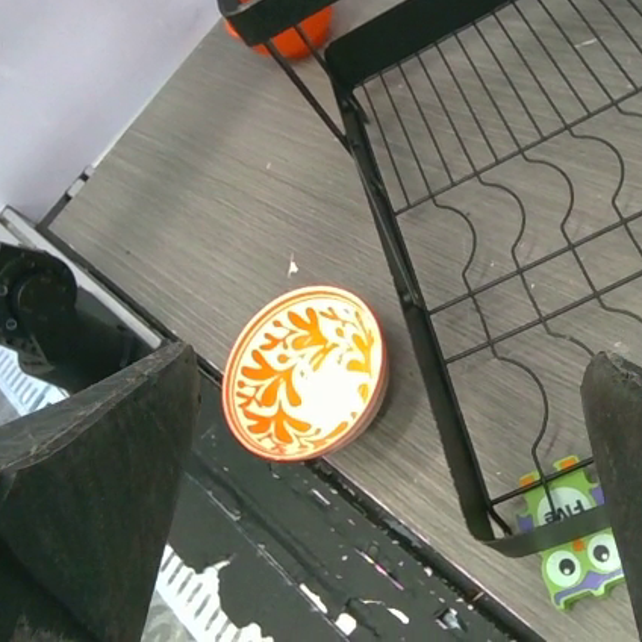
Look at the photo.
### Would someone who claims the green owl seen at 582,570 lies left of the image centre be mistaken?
yes

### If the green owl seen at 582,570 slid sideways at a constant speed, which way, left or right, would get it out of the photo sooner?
right

